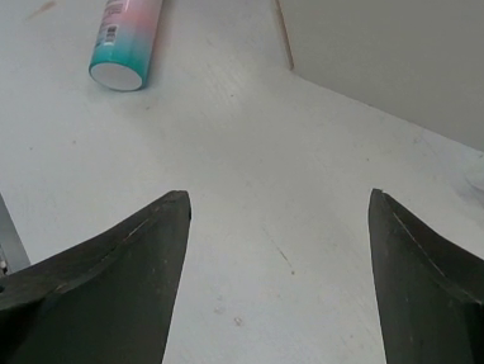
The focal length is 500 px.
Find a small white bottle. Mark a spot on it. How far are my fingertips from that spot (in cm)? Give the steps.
Where the fingertips would meet: pixel (278, 205), depth ~ 14.9 cm
Small white bottle: pixel (119, 60), depth ~ 38.6 cm
Forward = object depth - fingertip depth = 38.6 - 14.9 = 23.7 cm
Right of the fingertips ~ -13.4 cm
Down from the fingertips ~ -8.6 cm
Distance = sqrt(forward**2 + right**2 + down**2) = sqrt(23.7**2 + (-13.4)**2 + (-8.6)**2) = 28.6 cm
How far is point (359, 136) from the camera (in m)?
0.378
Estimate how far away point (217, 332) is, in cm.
32.8
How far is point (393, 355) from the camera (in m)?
0.116
